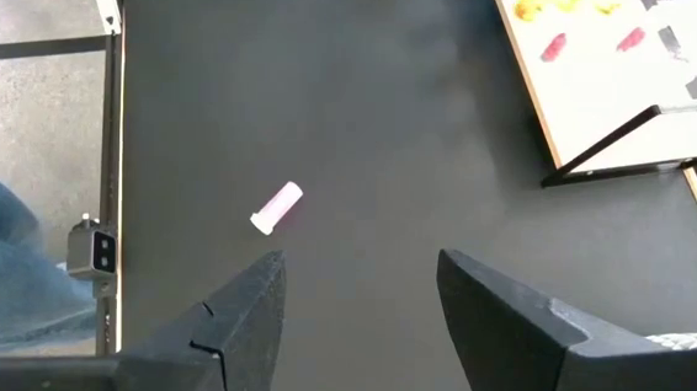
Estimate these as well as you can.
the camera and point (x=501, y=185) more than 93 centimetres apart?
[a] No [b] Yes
[a] No
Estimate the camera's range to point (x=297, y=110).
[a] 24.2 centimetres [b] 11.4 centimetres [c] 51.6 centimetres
[c] 51.6 centimetres
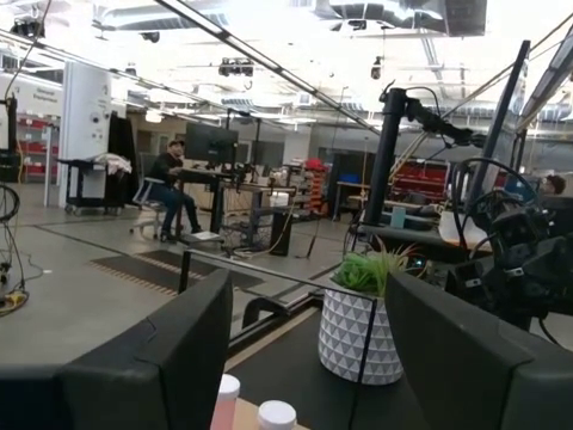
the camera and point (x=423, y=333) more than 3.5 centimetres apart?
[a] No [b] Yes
[b] Yes
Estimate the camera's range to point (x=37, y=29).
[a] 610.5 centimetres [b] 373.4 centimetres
[b] 373.4 centimetres
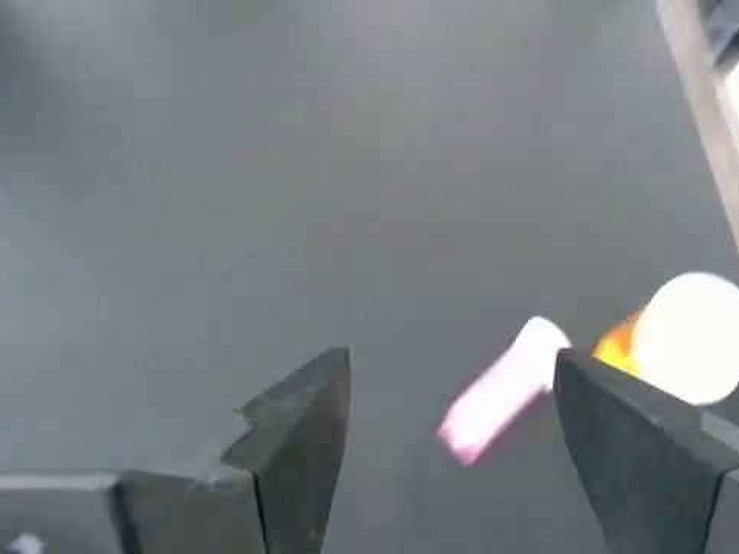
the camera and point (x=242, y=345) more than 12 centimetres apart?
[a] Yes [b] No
[a] Yes
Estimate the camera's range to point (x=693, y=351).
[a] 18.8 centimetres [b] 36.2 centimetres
[a] 18.8 centimetres
